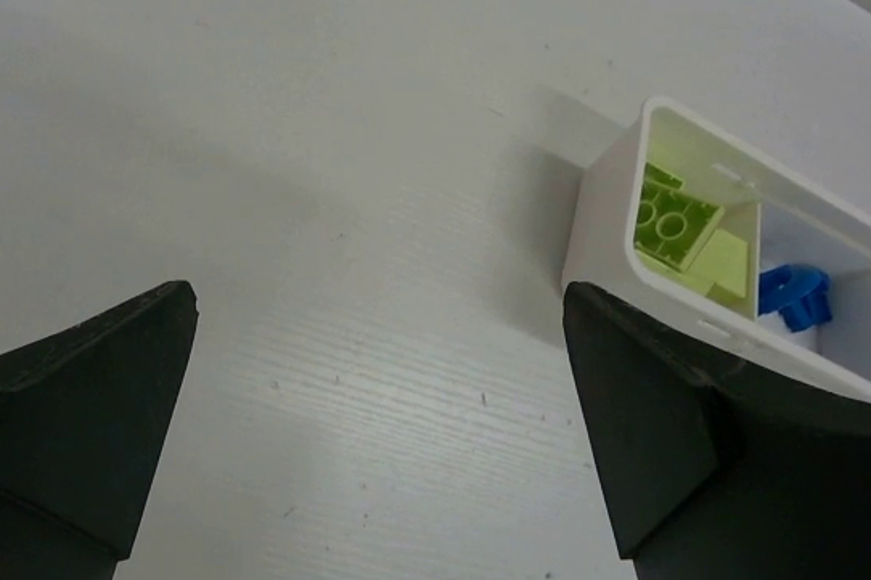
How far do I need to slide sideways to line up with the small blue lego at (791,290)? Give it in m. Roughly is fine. right: 0.20 m
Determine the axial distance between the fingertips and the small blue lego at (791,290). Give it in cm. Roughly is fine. approx. 9 cm
